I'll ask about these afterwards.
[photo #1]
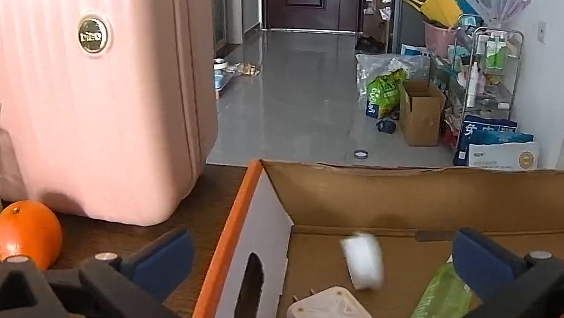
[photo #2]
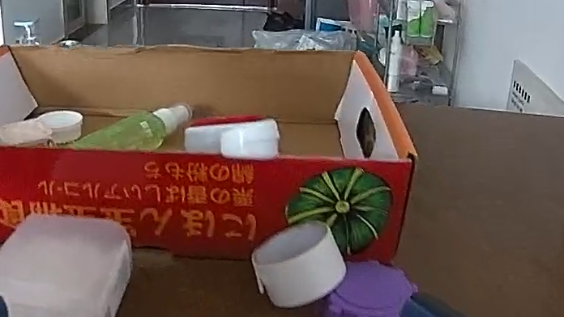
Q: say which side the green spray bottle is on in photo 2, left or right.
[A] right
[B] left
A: [B] left
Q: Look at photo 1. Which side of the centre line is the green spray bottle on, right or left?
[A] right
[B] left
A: [A] right
